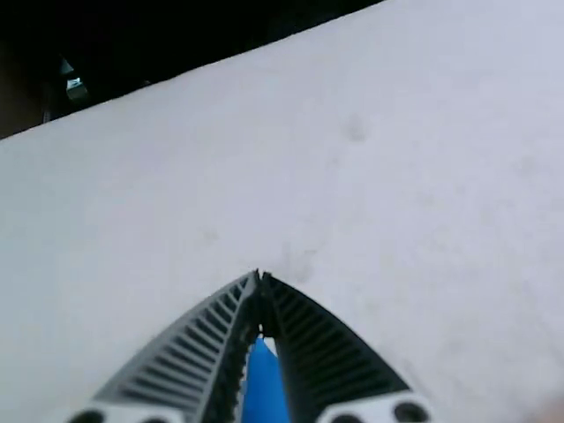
**Question:** Depth-wise, which is further back, the spot at pixel (258, 99) or the spot at pixel (170, 284)?
**Answer:** The spot at pixel (258, 99).

**Question:** Depth reading at the spot at pixel (530, 381)? Measure in meters.
**Answer:** 0.14 m.

**Question:** how far between the spot at pixel (322, 68) and the spot at pixel (530, 381)
Measure in meters.
**Answer:** 0.21 m.

**Question:** Does the spot at pixel (459, 366) or the spot at pixel (36, 150) sit farther from the camera?
**Answer:** The spot at pixel (36, 150).

**Question:** Along the viewing direction, how far away is the spot at pixel (38, 395)? Measure in meters.
**Answer:** 0.17 m.

**Question:** What's the z-distance of the spot at pixel (322, 68) from the camera? Measure in meters.
**Answer:** 0.26 m.

**Question:** The spot at pixel (36, 150) is how far from the spot at pixel (38, 395)? Measure in meters.
**Answer:** 0.17 m.

